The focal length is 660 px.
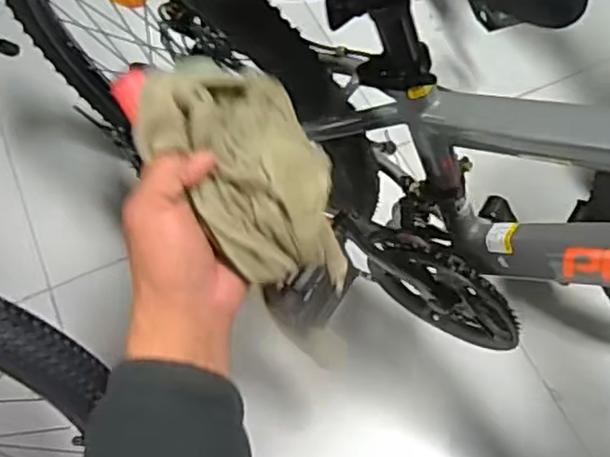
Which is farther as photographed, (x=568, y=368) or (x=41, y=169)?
(x=41, y=169)

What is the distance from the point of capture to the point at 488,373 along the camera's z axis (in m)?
0.901

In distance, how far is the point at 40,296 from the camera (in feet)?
3.324

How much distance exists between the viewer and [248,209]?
1.365ft

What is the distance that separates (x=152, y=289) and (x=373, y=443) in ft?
1.986

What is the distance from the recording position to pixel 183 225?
396mm

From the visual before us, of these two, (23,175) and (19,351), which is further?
(23,175)

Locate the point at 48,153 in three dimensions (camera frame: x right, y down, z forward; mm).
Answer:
(-414, -122, 1086)

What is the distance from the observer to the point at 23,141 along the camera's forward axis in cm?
107.4

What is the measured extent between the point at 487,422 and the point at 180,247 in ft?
2.084

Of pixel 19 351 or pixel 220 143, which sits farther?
pixel 19 351

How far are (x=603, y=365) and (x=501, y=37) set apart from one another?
0.597 m

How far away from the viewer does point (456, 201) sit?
61.9 cm

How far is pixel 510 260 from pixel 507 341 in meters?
0.084

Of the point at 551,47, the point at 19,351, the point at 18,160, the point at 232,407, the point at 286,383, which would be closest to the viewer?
the point at 232,407

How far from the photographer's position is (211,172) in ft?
1.352

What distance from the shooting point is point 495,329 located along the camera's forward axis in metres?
0.671

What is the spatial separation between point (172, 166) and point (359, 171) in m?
0.330

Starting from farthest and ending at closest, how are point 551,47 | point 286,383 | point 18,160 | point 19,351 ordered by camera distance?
1. point 551,47
2. point 18,160
3. point 286,383
4. point 19,351

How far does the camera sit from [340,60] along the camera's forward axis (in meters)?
0.618

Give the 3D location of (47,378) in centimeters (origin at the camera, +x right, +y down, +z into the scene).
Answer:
(-20.9, 12.2, 54.5)

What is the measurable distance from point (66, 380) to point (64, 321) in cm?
48.6

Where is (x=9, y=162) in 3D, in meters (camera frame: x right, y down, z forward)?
(-0.503, -0.113, 1.147)
